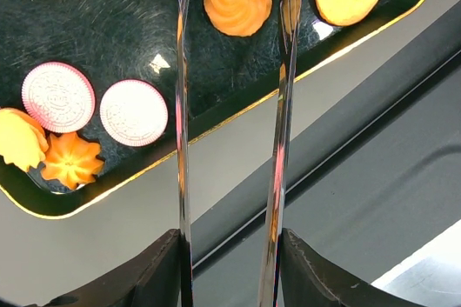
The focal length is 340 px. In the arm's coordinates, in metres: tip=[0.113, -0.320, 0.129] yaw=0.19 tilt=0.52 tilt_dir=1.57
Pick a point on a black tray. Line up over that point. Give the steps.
Black tray: at (110, 31)
Going straight down, the gripper lands at: (215, 164)
Error right in the image ≈ -0.065 m
Error up in the image ≈ 0.092 m
Image right, in the arm's axes = (cos(yaw), sin(yaw)) = (cos(0.19), sin(0.19)) = (0.982, 0.189)
Image up, in the arm's axes = (-sin(yaw), cos(yaw)) = (-0.189, 0.982)
Move = error right × image right + error up × image up = -0.065 × (0.982, 0.189) + 0.092 × (-0.189, 0.982) = (-0.081, 0.078) m
Target = tip + move = (0.113, -0.320) + (-0.081, 0.078) = (0.032, -0.242) m
Distance to move = √((-0.081)² + 0.078²) = 0.112 m
Lined up already (within 0.02 m)? 0.112 ≥ 0.02, so no
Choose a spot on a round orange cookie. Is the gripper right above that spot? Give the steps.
Round orange cookie: at (237, 8)
Going straight down, the gripper lands at: (215, 164)
Error right in the image ≈ 0.015 m
Error up in the image ≈ 0.103 m
Image right, in the arm's axes = (cos(yaw), sin(yaw)) = (cos(0.19), sin(0.19)) = (0.982, 0.189)
Image up, in the arm's axes = (-sin(yaw), cos(yaw)) = (-0.189, 0.982)
Move = error right × image right + error up × image up = 0.015 × (0.982, 0.189) + 0.103 × (-0.189, 0.982) = (-0.005, 0.104) m
Target = tip + move = (0.113, -0.320) + (-0.005, 0.104) = (0.108, -0.216) m
Distance to move = √((-0.005)² + 0.104²) = 0.104 m
Lined up (within 0.02 m)? 0.104 ≥ 0.02, so no
